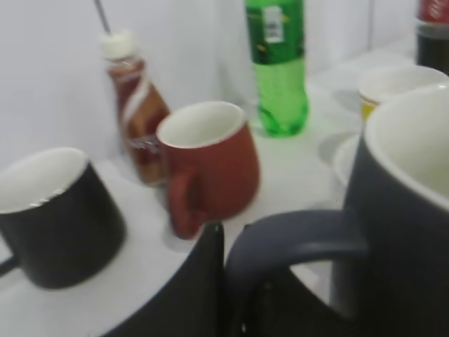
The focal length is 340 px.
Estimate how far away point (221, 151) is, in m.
0.273
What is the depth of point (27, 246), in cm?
25.9
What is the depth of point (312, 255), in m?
0.076
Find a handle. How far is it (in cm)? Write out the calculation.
Pixel: (281, 241)
Endpoints: (227, 291), (354, 213)
Apparent size = √((354 - 227)² + (291 - 213)²) = 149 px
Physical size ≈ 3.7 cm
Depth = focal length × physical size / apparent size = 340 × 3.7 / 149 = 8.4 cm
